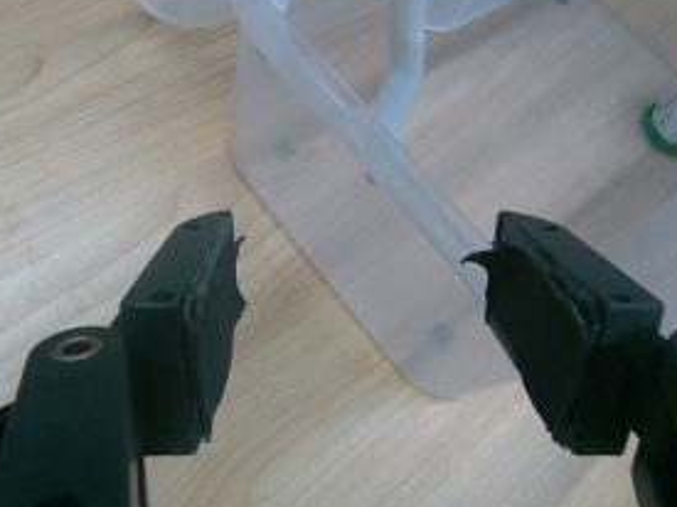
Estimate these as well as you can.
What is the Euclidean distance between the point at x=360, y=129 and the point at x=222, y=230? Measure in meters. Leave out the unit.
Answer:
0.074
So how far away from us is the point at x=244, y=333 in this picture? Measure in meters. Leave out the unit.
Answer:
0.230
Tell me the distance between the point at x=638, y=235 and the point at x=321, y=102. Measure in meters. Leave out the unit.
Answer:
0.143
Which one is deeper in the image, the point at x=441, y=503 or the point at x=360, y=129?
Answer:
point at x=441, y=503
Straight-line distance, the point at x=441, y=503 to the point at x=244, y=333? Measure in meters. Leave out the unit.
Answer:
0.109
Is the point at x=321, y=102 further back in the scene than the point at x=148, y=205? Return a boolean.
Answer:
False
